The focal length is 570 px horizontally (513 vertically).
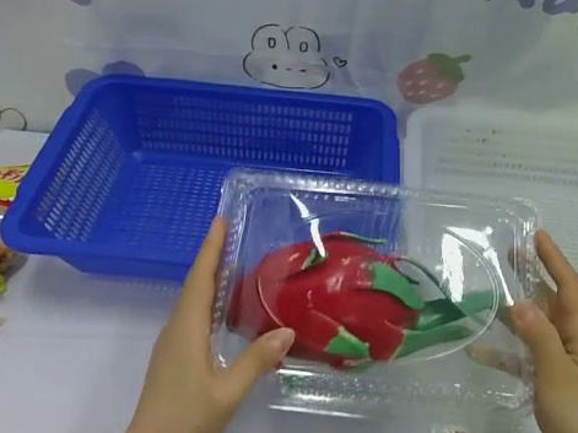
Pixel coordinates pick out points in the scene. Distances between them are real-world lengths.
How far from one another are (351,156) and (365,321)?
36.2 centimetres

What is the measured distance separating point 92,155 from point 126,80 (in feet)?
0.331

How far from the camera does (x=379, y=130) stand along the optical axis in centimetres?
61.7

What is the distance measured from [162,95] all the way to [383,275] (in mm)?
426

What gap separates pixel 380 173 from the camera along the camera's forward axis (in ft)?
1.877

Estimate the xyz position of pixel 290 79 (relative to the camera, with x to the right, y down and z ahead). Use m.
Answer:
(0.002, -0.170, 0.636)

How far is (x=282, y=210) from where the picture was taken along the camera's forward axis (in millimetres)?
384

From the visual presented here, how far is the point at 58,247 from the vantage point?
0.565 metres

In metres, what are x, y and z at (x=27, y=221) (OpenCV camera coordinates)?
(-0.229, 0.005, 0.526)

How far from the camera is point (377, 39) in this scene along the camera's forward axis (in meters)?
0.574

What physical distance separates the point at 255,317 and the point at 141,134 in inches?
16.08

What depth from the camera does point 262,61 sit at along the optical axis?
62.1cm

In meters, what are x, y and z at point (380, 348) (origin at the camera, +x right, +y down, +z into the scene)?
(0.059, 0.095, 0.361)

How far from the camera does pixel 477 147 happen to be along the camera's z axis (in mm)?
665

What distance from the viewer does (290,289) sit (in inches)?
13.72

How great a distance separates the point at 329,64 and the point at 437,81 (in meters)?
0.119

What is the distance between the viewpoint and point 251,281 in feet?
1.183
